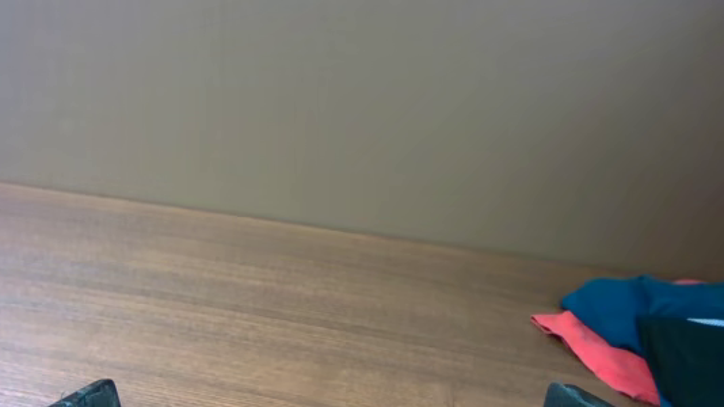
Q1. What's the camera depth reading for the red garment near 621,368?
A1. About 39.6 centimetres.

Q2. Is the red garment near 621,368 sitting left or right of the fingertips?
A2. Right.

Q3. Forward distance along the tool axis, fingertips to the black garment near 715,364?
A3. About 20.6 centimetres.

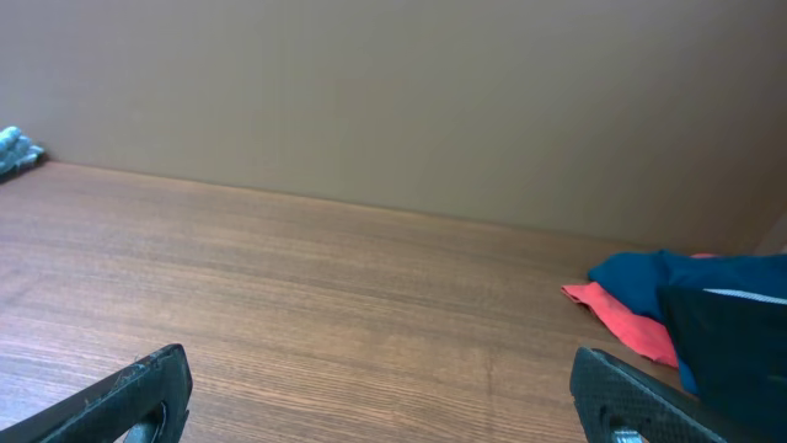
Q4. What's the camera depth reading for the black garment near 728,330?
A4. About 34.7 centimetres.

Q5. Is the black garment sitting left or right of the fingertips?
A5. Right.

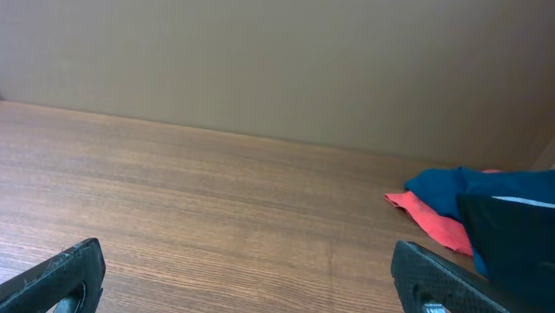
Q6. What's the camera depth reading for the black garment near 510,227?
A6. About 34.7 centimetres.

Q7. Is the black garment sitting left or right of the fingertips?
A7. Right.

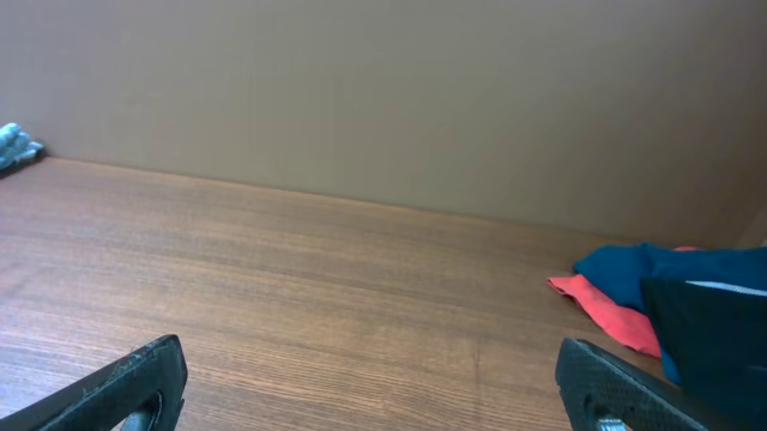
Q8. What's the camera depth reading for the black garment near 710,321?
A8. About 34.7 centimetres.

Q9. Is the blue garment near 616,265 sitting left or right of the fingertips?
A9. Right.

